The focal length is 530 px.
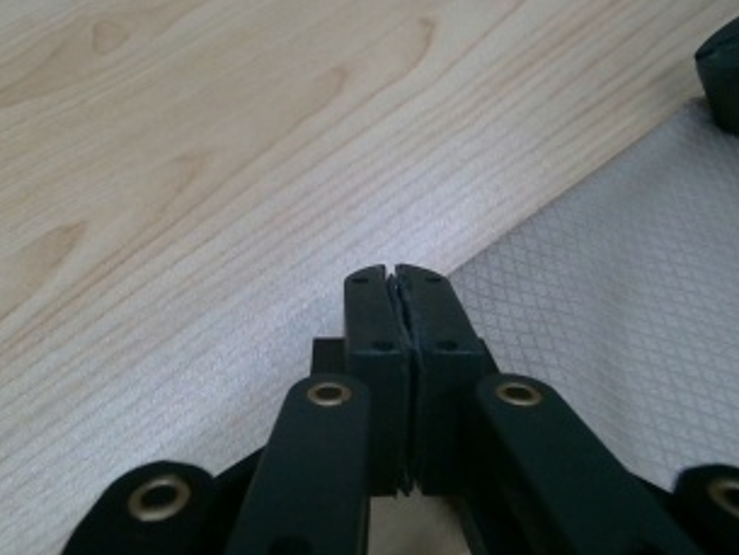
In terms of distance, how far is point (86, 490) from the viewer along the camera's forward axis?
3.91 inches

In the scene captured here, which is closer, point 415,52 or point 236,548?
point 236,548

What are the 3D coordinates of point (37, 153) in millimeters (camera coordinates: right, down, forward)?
(-89, -33, 136)

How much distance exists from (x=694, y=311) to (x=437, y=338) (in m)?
0.055

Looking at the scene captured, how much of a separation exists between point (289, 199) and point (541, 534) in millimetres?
97

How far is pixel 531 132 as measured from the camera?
143mm

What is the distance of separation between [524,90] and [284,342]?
98 millimetres

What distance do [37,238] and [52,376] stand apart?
1.45 inches

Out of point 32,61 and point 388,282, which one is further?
point 32,61

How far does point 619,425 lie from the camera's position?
0.298 ft

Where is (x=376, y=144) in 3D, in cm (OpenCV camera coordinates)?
(0.2, -3.5, 14.0)

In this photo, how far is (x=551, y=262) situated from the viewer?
0.343 ft

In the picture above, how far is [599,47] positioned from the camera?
0.159 meters

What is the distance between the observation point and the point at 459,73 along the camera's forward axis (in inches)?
6.01

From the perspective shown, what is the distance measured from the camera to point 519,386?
7.4cm

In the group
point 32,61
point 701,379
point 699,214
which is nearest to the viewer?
point 701,379

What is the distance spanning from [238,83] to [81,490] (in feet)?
0.365

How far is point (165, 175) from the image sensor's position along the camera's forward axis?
5.27 inches

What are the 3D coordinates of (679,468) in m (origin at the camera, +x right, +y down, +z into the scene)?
(0.050, 0.031, 0.088)

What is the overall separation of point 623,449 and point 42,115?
0.162 meters

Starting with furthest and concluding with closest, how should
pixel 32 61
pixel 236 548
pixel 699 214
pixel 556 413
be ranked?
pixel 32 61 > pixel 699 214 > pixel 556 413 > pixel 236 548

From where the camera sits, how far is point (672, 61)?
0.514 ft
